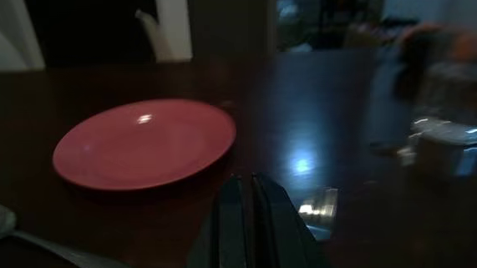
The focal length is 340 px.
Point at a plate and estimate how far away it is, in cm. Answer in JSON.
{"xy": [146, 143], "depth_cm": 38.7}
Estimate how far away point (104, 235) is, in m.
0.264
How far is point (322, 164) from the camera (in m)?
0.328
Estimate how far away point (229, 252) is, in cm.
7.1
